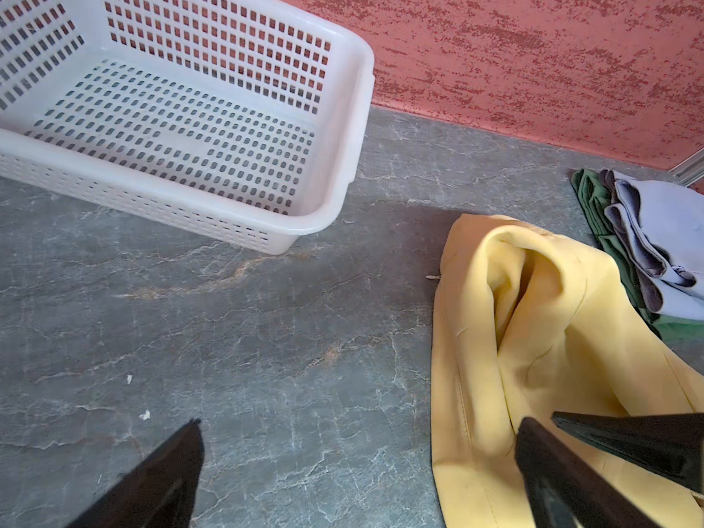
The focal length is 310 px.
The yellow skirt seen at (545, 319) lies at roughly twenty-three centimetres from the camera.
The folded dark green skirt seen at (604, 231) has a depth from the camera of forty-six centimetres.
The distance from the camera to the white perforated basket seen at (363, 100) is thirty centimetres.
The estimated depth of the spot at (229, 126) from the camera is thirty-seven centimetres.
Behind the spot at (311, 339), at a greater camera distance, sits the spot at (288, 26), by five centimetres.
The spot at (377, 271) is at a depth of thirty-four centimetres.
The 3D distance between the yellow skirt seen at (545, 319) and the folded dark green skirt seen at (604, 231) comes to thirty-three centimetres.
